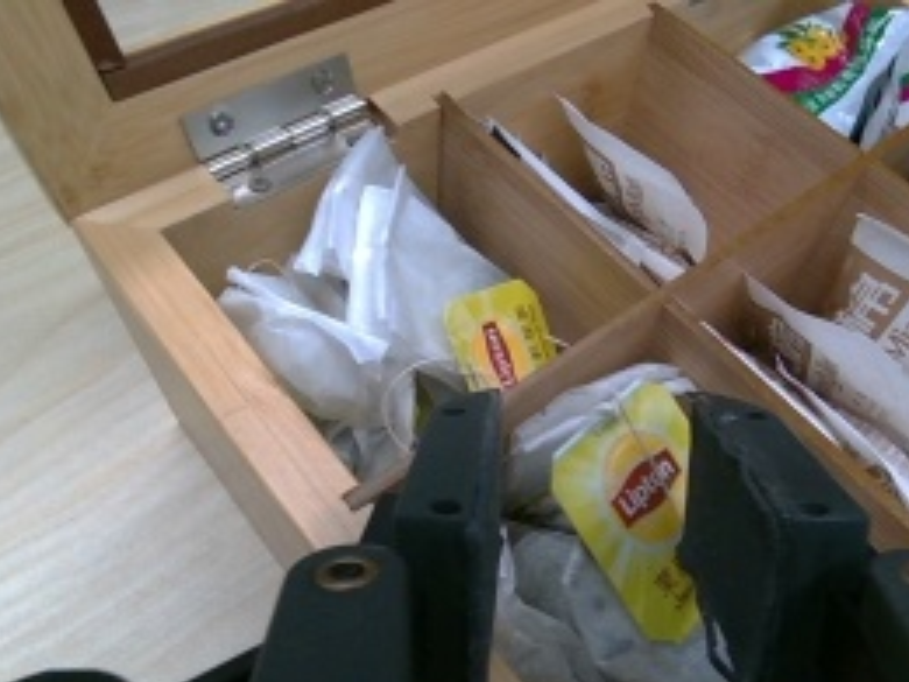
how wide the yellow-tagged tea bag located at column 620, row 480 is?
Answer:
0.6 inches.
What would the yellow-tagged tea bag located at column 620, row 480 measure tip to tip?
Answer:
1.2 inches.
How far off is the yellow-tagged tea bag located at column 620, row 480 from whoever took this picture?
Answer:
4.2 inches.
